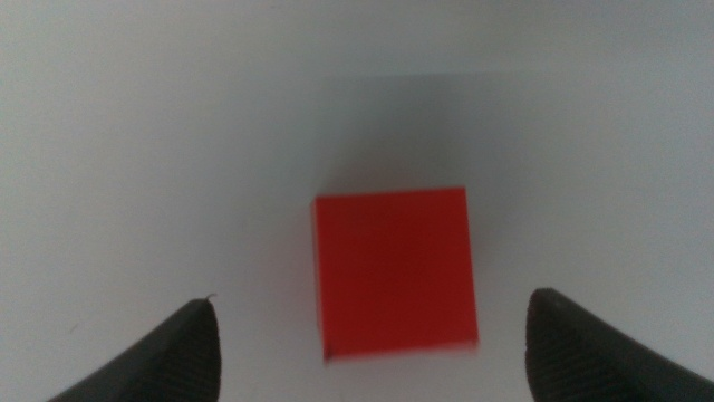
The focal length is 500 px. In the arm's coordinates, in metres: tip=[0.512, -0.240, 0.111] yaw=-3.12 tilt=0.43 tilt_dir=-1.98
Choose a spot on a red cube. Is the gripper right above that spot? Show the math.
Red cube: at (393, 274)
Where the gripper would land: (344, 300)
Offset right in the image ≈ 0.016 m
Offset up in the image ≈ 0.008 m
Image right, in the arm's axes = (cos(yaw), sin(yaw)) = (cos(-3.12), sin(-3.12)) = (-1.000, -0.022)
Image up, in the arm's axes = (-sin(yaw), cos(yaw)) = (0.022, -1.000)
Move = offset right · image right + offset up · image up = 0.016 · (-1.000, -0.022) + 0.008 · (0.022, -1.000) = (-0.016, -0.008) m
Goal = tip + move = (0.512, -0.240) + (-0.016, -0.008) = (0.496, -0.248) m
Length of the move = √((-0.016)² + (-0.008)²) = 0.018 m
Lined up (within 0.02 m)? 0.018 < 0.02, so yes
